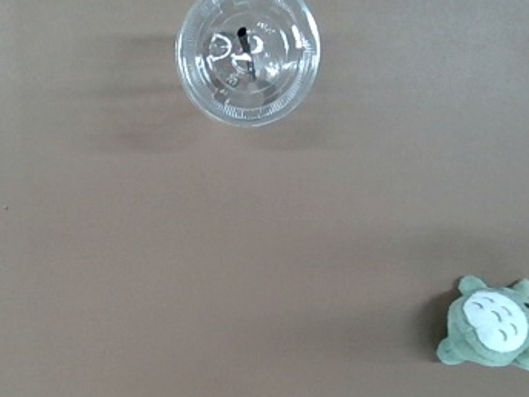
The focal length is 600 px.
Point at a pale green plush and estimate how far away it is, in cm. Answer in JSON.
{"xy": [497, 325], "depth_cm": 55.9}
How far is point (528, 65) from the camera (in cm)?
55.9
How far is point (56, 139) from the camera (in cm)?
55.3
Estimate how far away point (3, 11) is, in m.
0.523
